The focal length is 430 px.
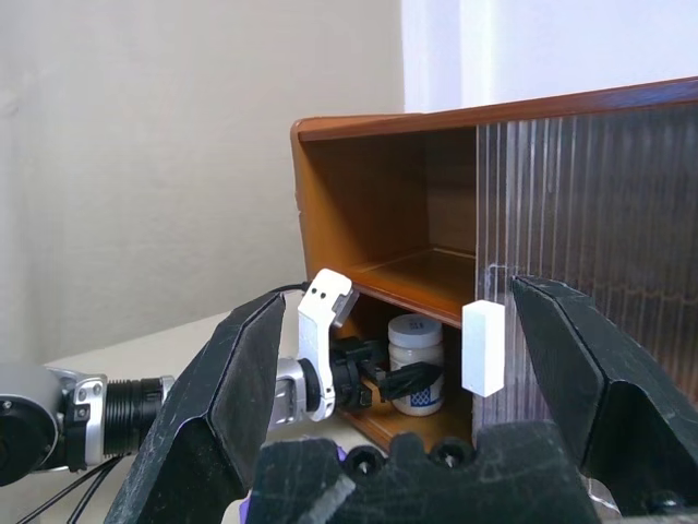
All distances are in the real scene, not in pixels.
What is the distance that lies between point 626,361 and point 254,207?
2.639 feet

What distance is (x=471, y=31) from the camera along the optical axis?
792 mm

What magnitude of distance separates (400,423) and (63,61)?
684 millimetres

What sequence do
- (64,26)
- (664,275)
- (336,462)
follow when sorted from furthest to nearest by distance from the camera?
(64,26) > (664,275) > (336,462)

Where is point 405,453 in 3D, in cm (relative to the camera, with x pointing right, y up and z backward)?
(0.9, -2.8, -6.2)

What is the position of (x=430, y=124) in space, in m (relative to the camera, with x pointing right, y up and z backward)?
(0.056, 0.089, -0.285)

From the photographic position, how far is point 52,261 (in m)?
0.669

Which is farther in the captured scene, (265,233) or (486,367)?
(265,233)

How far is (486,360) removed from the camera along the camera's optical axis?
0.272 meters

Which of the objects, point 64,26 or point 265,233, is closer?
point 64,26

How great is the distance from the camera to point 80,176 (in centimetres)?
66.8

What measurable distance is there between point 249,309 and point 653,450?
0.078 meters

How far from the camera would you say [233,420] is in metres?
0.075

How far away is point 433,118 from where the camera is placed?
0.281m

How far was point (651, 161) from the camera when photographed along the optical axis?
0.215 metres

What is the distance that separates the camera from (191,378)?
0.075 meters

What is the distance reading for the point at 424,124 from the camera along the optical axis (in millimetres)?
287

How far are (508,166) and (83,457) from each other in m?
0.321

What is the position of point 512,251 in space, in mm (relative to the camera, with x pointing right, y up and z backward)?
(105, 5, -272)

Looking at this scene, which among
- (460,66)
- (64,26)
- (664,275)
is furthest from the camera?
(460,66)

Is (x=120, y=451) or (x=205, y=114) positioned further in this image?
(x=205, y=114)

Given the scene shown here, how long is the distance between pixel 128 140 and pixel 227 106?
178 mm

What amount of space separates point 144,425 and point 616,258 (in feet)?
1.003
